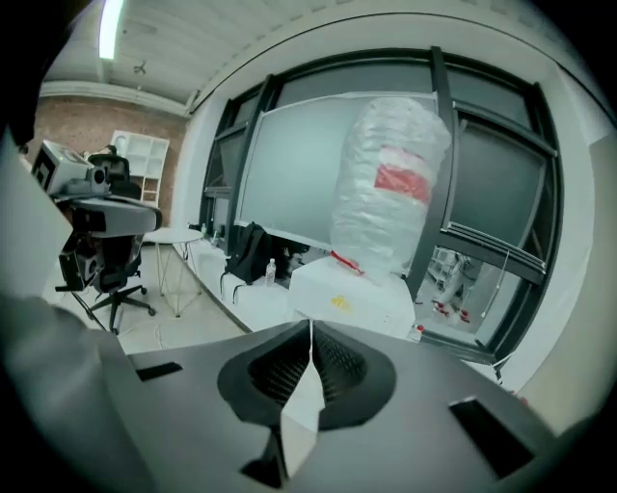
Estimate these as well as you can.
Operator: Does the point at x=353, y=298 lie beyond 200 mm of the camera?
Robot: yep
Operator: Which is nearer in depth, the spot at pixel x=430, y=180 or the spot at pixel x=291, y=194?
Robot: spot at pixel x=430, y=180
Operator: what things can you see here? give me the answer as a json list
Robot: ["windows", "large plastic bag", "white box", "office chair", "round table", "white shelf", "plastic bottle", "black bag", "ceiling light", "gripper"]
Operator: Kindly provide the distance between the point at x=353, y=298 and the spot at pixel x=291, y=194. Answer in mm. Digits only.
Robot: 1151
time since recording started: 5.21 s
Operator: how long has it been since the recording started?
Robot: it's been 5.21 s since the recording started.
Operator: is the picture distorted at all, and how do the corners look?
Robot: strong fisheye distortion, dark corners
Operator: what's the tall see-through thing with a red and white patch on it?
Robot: it looks like a big clear plastic bag that's been filled up.
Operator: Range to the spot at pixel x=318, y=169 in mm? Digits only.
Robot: 1121
